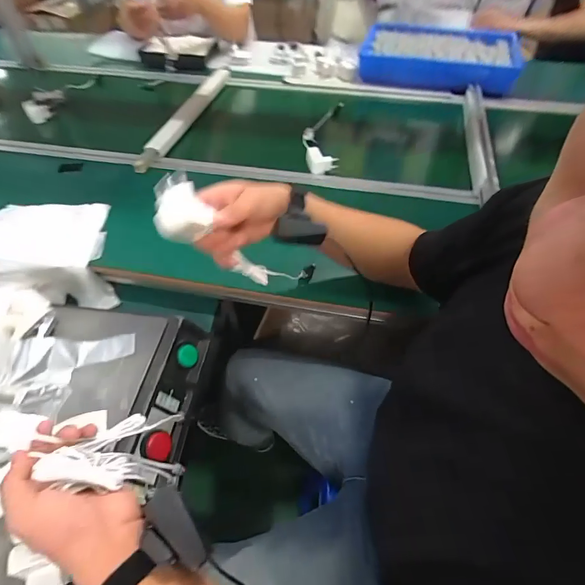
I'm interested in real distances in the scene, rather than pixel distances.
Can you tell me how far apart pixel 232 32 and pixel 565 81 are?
44.12 inches

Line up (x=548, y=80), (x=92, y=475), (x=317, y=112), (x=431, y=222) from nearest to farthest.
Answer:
1. (x=92, y=475)
2. (x=431, y=222)
3. (x=317, y=112)
4. (x=548, y=80)

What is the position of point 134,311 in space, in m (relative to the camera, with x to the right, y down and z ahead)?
(-0.294, 0.035, 0.677)

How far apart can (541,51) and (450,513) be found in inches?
59.69

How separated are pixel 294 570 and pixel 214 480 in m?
0.600

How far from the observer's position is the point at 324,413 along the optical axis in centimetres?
64.4

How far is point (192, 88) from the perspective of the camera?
110.1 centimetres

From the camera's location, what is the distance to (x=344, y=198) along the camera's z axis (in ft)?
2.502

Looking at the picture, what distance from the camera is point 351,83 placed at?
1028mm

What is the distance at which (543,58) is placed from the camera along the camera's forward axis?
118.4 cm

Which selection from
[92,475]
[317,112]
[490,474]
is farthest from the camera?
[317,112]

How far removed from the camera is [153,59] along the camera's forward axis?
114.0 centimetres

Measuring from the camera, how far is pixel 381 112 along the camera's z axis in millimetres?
1078

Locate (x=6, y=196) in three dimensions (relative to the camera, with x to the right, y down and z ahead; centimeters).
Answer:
(-65.7, -22.0, 83.6)

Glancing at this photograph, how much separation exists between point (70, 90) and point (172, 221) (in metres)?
0.999

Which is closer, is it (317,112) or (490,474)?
(490,474)

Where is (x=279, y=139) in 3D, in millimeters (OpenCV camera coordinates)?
(-36, -427, 1016)

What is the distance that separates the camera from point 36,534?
0.290 meters

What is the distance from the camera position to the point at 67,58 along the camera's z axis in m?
1.206

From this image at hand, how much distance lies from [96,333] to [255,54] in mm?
1021

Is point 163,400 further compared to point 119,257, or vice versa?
point 119,257

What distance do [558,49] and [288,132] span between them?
3.152 ft

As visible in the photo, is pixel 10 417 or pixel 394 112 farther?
pixel 394 112
